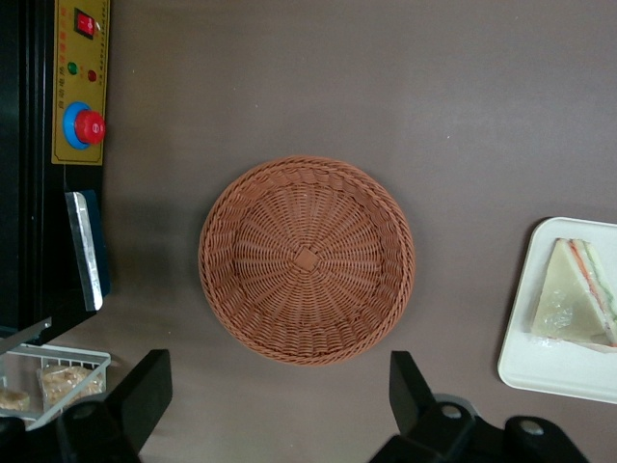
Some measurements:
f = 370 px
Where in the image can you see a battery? There isn't a battery in this view.
Give me the depth of the surface at (162, 186). approximately 21.9 inches
how far away is the surface at (588, 88) from the camera in this shot approximately 19.0 inches
